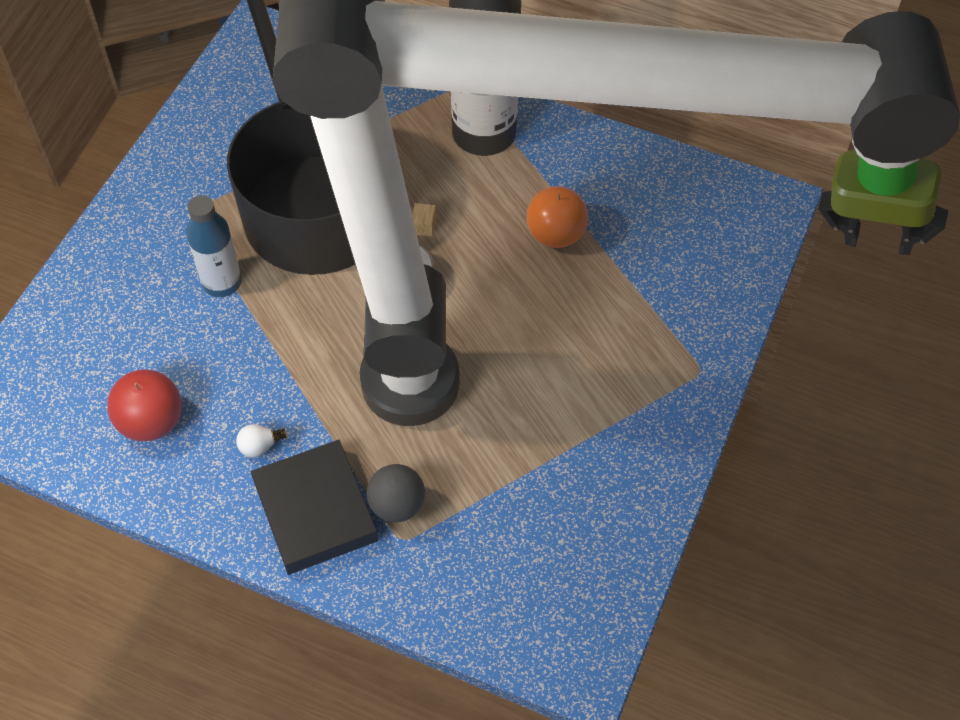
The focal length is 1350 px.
The distance separating the block located at (424, 219) and the box located at (314, 506) is roughly 0.42 m.
From the viewpoint of this photo, the block located at (424, 219) is 1.72 m away.
The depth at the box located at (314, 506) is 1.51 m.
Checking the ball located at (395, 493) against the spot at (667, 272), the one with less depth is the ball located at (395, 493).
